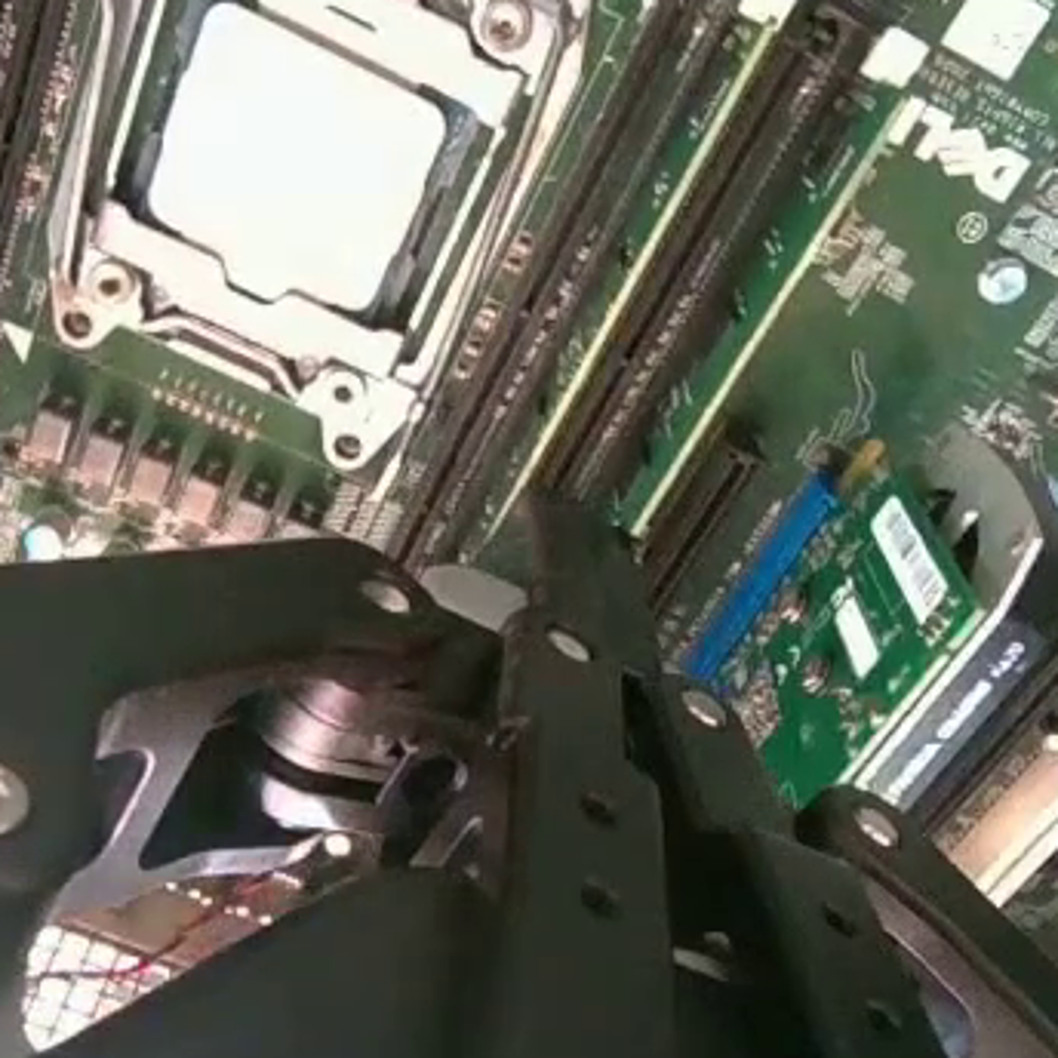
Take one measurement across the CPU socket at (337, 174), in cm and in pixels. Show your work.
Actual size ≈ 7.9 cm
Edge pixels: (71, 120), (517, 211)
Size in the image = √((517 - 71)² + (211 - 120)²) = 455 px
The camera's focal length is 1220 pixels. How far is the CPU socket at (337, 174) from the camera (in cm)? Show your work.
Distance from the camera = focal length · actual size / size in the image = 1220 · 7.9 / 455 = 21.2 cm
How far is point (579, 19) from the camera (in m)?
0.198
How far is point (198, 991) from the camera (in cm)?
7.4
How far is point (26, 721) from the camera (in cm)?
8.2
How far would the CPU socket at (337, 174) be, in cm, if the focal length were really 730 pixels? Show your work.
Distance from the camera = focal length · actual size / size in the image = 730 · 7.9 / 455 = 12.7 cm
